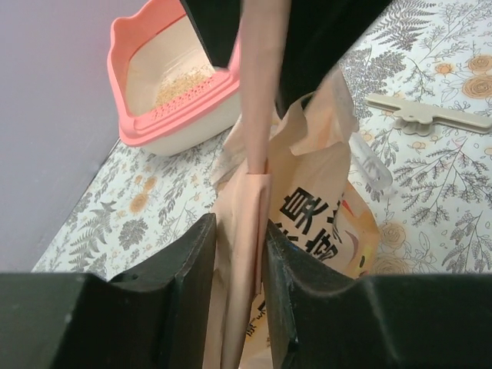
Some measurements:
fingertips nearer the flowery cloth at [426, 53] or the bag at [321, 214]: The bag
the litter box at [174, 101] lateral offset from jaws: Left 10.7 centimeters
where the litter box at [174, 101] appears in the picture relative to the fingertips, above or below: Above
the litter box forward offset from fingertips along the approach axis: 34.0 centimeters
